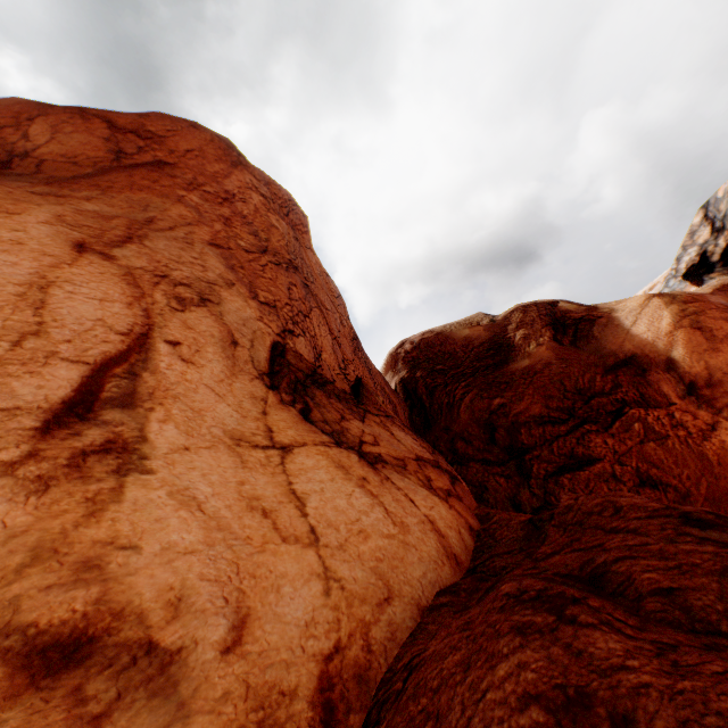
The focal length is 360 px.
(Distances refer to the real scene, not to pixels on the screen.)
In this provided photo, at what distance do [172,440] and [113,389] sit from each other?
1032 millimetres

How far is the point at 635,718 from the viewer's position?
2020 millimetres

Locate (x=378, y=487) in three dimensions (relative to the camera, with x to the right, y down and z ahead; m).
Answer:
(0.23, 1.98, 5.84)

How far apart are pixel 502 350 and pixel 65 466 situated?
17609 millimetres

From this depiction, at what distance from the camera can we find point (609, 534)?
12.7ft

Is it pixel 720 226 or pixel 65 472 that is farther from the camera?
pixel 720 226

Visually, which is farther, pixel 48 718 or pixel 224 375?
pixel 224 375

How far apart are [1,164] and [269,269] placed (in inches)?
225

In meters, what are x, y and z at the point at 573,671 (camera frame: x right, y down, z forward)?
(1.36, 1.99, 2.35)

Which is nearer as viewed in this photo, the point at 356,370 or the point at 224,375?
the point at 224,375

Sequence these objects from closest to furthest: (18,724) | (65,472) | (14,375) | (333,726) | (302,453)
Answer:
(18,724), (333,726), (65,472), (14,375), (302,453)

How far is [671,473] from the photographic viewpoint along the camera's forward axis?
13.0 metres

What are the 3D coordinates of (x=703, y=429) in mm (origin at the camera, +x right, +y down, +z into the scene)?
(11901, 2292, 12758)

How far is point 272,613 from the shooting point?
373cm

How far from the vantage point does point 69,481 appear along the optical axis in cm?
369

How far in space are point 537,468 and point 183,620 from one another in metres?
14.5

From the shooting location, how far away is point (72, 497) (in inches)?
141

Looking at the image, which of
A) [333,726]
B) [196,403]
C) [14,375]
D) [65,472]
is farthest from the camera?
[196,403]

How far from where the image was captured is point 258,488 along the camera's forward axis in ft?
15.6

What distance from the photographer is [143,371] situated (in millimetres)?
5125

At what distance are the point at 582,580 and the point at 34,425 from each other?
19.2 feet

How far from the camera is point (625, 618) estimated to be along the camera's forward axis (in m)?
2.64

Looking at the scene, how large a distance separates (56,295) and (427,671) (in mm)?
6371
